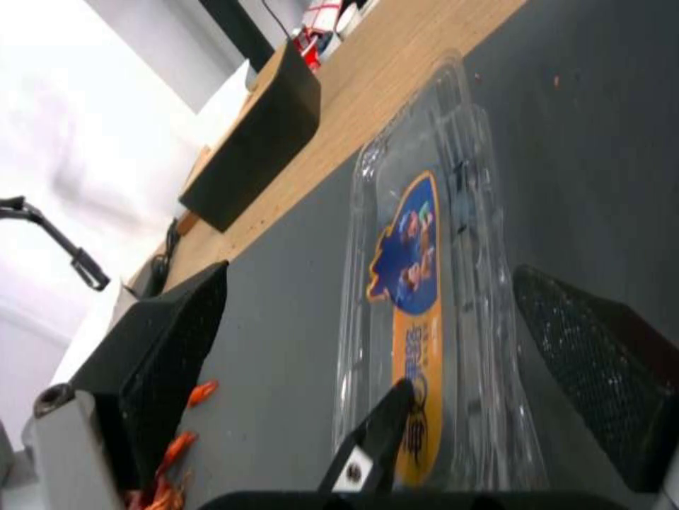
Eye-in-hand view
Estimate the distance from the camera to the point at (571, 333). Measure in centimeters. Leave out the unit.
Answer:
9.0
Is the camera closer to the point at (524, 425) than to the point at (617, 369)?
Answer:
No
Out of the point at (511, 261) and the point at (346, 371), which is closer in?
Answer:
point at (511, 261)
Please report the distance between the lens and the point at (661, 378). Measure in centimeters. Leave out the unit.
Answer:
6.7
Taking depth into account, what's the distance between the point at (524, 425) and the point at (661, 378), in centimeters? Leave out the unit.
Answer:
9.7
Say the depth of the point at (510, 331). Measure in centimeters. Leave out the unit.
Answer:
17.0
